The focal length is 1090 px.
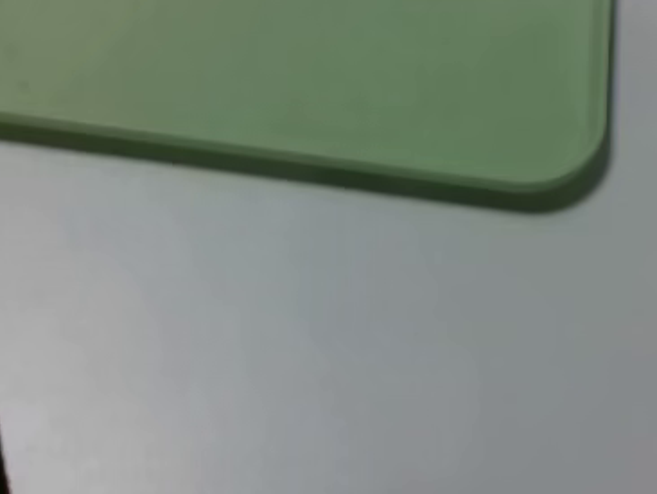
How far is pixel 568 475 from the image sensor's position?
1.162 feet

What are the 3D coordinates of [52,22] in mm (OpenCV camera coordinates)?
(-109, -89, 438)

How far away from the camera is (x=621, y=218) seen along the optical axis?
399 millimetres

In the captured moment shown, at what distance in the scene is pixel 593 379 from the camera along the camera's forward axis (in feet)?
1.21

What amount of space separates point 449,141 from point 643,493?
14.4 centimetres

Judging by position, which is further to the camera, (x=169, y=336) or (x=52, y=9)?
(x=52, y=9)

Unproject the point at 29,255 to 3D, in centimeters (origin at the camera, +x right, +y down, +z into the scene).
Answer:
(-10.4, 0.3, 39.1)

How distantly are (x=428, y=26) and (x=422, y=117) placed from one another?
1.81 inches

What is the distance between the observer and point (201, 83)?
1.391 feet

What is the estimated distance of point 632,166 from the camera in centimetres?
41.0

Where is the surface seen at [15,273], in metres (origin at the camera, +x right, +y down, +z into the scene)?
(-0.107, 0.009, 0.388)

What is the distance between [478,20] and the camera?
441mm

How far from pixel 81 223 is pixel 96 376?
5.9cm

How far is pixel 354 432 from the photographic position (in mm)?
361

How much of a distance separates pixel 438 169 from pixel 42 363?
0.501ft

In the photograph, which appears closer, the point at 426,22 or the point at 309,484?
the point at 309,484

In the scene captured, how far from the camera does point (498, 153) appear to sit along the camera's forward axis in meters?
0.41

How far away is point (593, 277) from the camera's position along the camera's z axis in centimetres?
38.8

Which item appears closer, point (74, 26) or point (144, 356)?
point (144, 356)

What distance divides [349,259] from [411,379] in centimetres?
5.0

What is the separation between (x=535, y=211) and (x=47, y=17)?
20.7 centimetres
